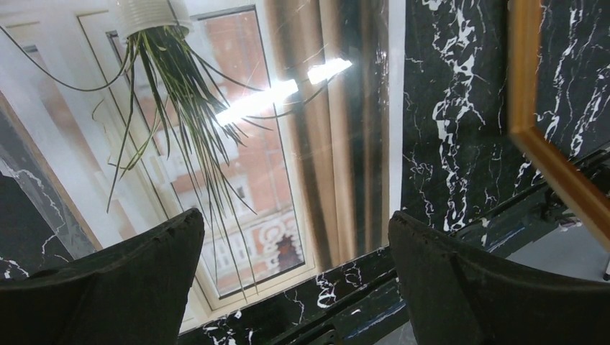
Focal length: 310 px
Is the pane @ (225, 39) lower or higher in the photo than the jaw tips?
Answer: Higher
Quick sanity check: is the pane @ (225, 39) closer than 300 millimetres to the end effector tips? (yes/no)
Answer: Yes
